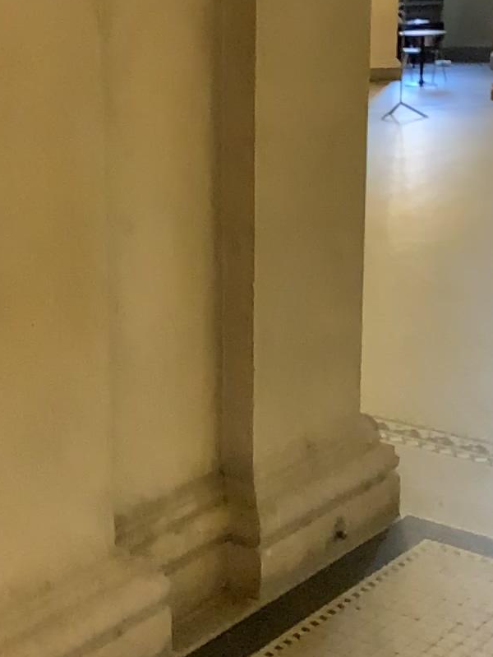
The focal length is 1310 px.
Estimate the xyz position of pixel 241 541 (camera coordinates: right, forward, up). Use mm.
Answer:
(-16, 3416, -552)

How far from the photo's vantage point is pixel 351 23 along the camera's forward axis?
349 centimetres

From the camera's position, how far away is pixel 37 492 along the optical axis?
2790 mm

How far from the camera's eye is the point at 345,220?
3639mm

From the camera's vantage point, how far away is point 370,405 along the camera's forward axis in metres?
4.89

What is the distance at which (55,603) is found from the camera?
2831mm

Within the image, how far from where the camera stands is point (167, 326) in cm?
320

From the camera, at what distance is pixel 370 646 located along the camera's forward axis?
10.4 feet

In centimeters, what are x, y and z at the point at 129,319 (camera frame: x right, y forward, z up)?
(-27, 306, 2)

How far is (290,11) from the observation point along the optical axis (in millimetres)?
3277

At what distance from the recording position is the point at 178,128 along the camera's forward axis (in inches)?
123
